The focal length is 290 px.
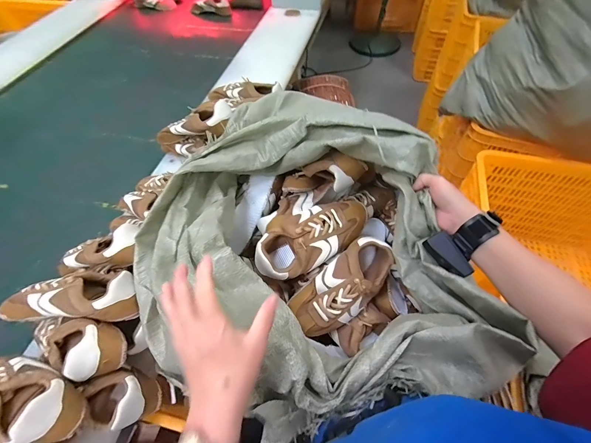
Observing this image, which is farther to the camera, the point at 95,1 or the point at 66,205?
the point at 95,1

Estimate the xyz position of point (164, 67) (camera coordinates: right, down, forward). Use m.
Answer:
(-0.544, -0.639, 1.204)

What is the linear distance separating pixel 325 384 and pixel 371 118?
0.410 m

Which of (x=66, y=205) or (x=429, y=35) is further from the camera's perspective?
(x=429, y=35)

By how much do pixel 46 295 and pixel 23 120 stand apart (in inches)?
37.62

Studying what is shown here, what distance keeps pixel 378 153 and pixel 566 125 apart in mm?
665

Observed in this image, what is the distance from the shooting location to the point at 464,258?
1.314ft

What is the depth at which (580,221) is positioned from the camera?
0.992 meters

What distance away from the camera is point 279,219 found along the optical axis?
54.3 centimetres

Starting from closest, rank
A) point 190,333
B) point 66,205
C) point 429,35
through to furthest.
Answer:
point 190,333 < point 66,205 < point 429,35

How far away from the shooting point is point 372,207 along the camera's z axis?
662 millimetres

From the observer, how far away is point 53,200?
2.641 ft

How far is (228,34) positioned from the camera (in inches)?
51.78

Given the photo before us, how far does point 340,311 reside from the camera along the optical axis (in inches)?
18.76

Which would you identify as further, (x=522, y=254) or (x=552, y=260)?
(x=552, y=260)

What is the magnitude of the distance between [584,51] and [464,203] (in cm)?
56.9

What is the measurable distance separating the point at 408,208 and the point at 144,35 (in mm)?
1573

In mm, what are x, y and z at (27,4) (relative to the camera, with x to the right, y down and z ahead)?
(-1565, -1266, 1690)

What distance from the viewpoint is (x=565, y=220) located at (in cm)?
101.0

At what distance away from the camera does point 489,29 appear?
134.3cm

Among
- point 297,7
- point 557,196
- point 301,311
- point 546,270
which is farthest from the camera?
point 297,7

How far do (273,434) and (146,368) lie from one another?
0.252 m

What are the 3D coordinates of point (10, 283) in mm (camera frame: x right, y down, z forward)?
(-676, 148, 688)
